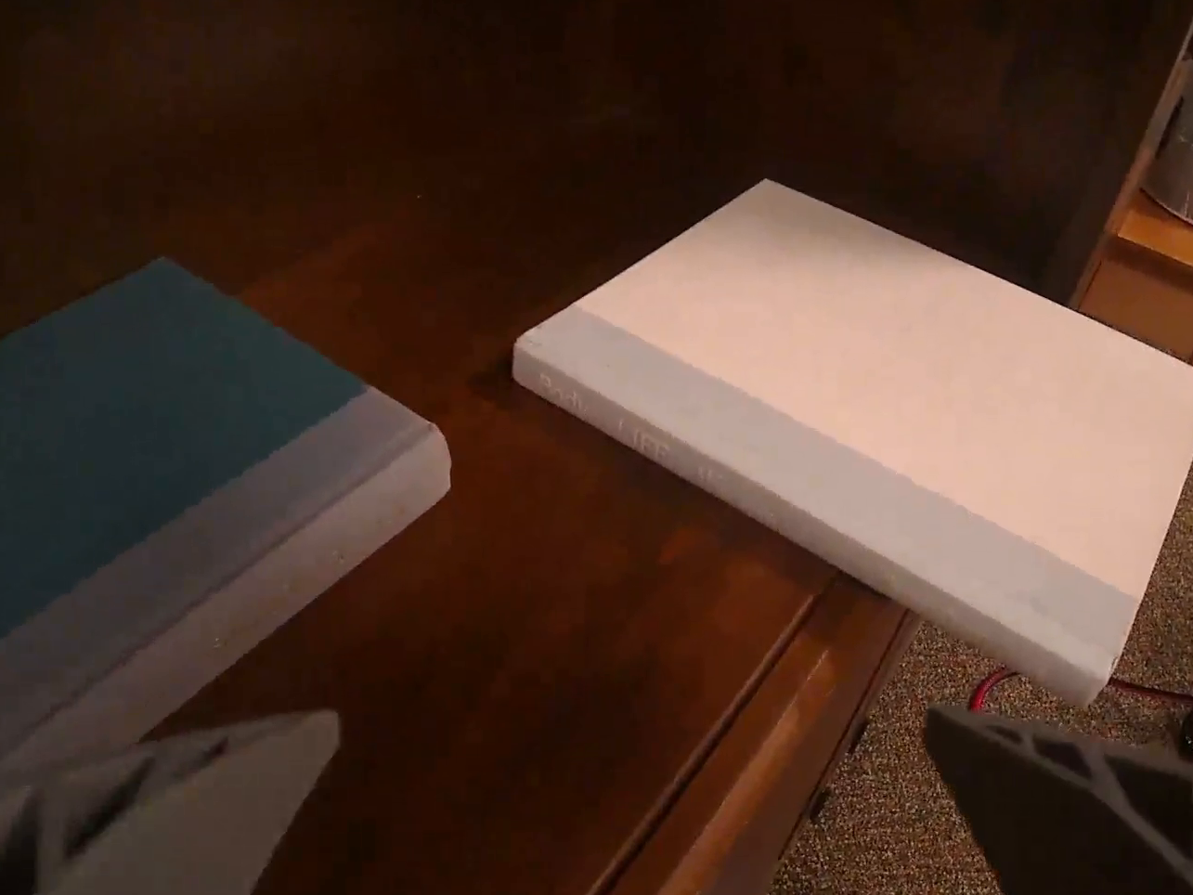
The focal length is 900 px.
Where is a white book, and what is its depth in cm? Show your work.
Location: (971, 447)
Endpoints: (650, 255), (1159, 549)
Size in pixels = sqrt((1159 - 650)**2 + (549 - 255)**2) = 588 px
True size ~ 23.5 cm
Depth = focal length * true size / size in pixels = 900 * 23.5 / 588 = 36.0 cm
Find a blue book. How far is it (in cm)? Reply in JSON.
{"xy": [47, 542], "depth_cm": 24.9}
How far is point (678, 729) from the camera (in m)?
0.263
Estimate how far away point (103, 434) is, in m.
0.282
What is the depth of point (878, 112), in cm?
45.9
